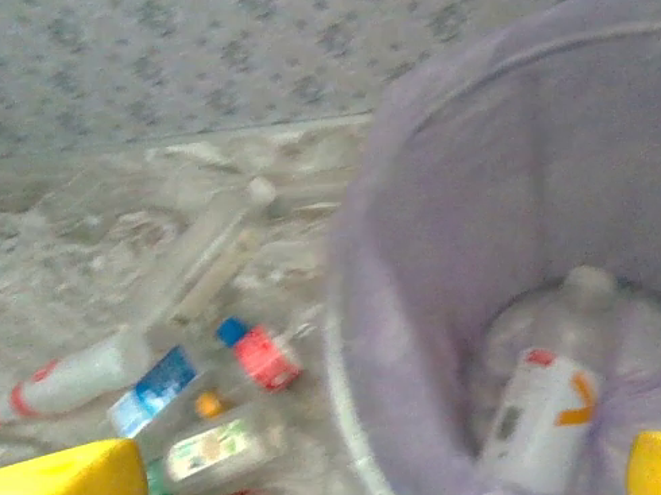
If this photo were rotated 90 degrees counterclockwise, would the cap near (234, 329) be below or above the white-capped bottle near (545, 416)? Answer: Below
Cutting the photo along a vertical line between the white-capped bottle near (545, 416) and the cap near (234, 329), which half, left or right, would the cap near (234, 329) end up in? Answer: Left
